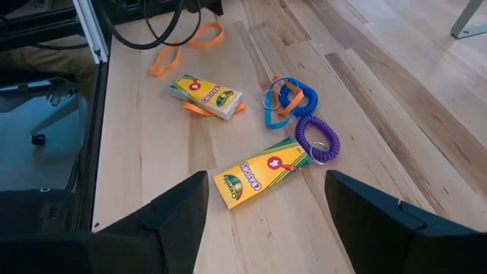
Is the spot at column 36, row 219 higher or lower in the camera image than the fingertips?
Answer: lower
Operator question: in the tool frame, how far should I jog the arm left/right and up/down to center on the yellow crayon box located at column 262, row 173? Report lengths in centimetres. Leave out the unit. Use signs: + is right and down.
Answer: [0.2, 6.4]
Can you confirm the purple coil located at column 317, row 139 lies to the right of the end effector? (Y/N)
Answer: Y
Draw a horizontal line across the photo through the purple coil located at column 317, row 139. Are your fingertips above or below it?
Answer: below
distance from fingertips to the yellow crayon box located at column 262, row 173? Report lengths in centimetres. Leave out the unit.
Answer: 13.6
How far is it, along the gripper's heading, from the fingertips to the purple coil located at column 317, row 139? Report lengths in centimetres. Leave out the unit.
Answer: 15.8
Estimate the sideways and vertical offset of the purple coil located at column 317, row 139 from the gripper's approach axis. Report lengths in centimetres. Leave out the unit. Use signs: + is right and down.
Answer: [6.5, 4.4]
